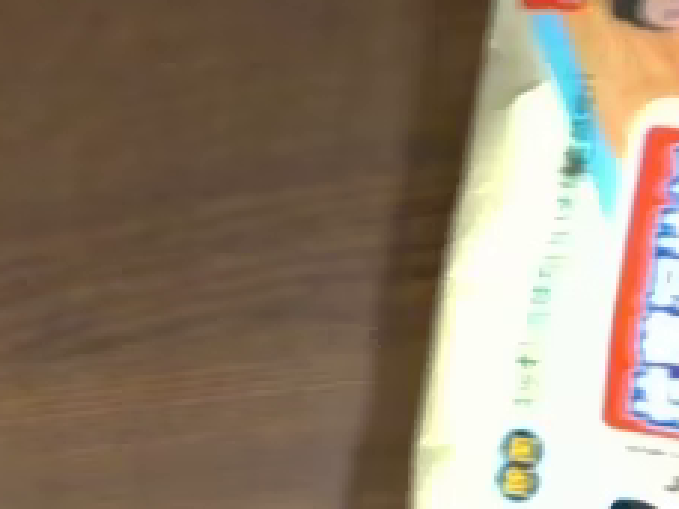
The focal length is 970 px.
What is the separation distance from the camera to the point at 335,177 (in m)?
0.295

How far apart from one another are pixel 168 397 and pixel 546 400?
0.348 ft

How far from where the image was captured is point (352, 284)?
0.298m

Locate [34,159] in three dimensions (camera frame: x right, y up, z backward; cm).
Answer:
(-9.0, 2.8, -27.6)

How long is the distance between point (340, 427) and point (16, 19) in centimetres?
15.6

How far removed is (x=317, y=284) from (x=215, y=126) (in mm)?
56

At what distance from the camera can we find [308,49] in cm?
29.2

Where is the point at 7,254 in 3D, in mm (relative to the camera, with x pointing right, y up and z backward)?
(-98, 0, -276)

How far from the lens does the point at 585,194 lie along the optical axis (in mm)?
282

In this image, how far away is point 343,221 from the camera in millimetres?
296

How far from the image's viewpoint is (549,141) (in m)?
0.279

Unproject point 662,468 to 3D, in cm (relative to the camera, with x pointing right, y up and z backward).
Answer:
(8.5, -5.8, -28.8)

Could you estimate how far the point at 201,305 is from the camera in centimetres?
28.8

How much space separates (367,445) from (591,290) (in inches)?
3.05

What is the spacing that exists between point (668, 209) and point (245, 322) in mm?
119

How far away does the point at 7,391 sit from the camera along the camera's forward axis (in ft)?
0.909

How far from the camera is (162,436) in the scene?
0.287 meters

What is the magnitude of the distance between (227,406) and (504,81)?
12.2 centimetres
